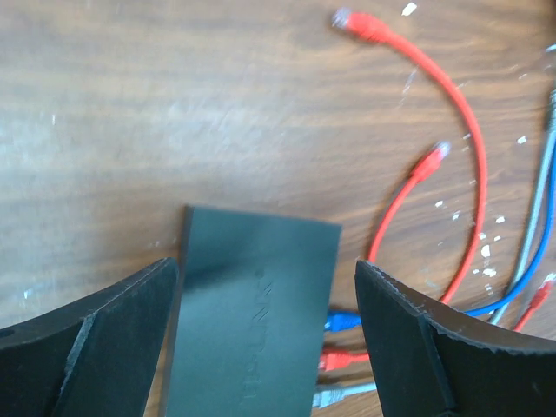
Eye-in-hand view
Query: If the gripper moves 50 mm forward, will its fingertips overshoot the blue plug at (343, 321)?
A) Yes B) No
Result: A
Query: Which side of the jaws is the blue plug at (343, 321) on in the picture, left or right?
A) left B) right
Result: B
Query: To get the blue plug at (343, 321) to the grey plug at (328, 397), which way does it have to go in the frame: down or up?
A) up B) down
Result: B
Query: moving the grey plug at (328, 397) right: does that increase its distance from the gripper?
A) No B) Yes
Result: B
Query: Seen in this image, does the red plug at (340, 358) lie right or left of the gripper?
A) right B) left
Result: A
